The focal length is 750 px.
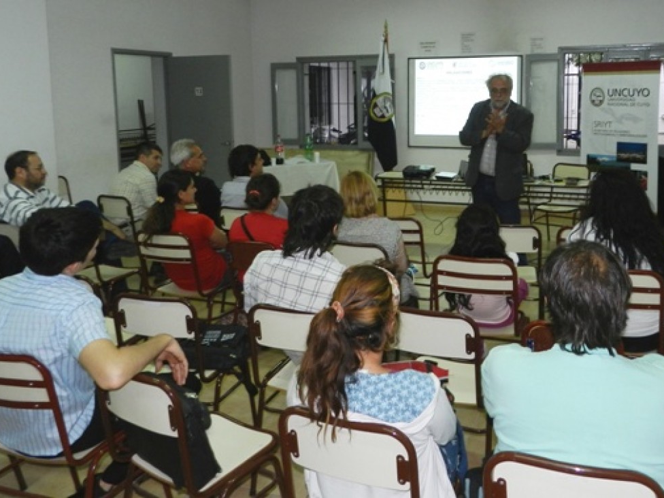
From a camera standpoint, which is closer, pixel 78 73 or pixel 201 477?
pixel 201 477

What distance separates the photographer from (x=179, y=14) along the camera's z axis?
9040mm

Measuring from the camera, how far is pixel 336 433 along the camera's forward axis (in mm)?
1824

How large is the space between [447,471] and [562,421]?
1.78 feet

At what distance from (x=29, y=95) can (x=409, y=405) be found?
5378 mm

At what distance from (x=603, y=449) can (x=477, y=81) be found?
7.73m

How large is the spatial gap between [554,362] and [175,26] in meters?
8.22

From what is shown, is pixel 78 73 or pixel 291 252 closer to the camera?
pixel 291 252

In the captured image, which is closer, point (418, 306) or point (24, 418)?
point (24, 418)

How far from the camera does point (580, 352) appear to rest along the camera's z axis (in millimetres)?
1692

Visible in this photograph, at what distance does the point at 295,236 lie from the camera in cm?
308

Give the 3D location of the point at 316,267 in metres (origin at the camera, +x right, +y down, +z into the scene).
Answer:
(-0.06, 0.08, 3.03)

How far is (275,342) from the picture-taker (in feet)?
9.39

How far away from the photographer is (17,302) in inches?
91.1

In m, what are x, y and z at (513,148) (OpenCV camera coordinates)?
(1.40, -0.77, 5.70)

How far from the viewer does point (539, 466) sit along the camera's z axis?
5.01 feet

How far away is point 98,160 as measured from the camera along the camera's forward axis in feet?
26.4

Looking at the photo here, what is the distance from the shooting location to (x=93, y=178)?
26.2 feet

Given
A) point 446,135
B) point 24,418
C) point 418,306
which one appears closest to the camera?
point 24,418

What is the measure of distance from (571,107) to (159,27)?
485cm

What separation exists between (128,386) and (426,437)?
34.4 inches

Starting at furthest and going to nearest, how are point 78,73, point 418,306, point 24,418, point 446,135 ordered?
1. point 446,135
2. point 78,73
3. point 418,306
4. point 24,418

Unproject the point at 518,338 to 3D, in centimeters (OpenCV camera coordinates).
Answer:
(87, 42, 347)
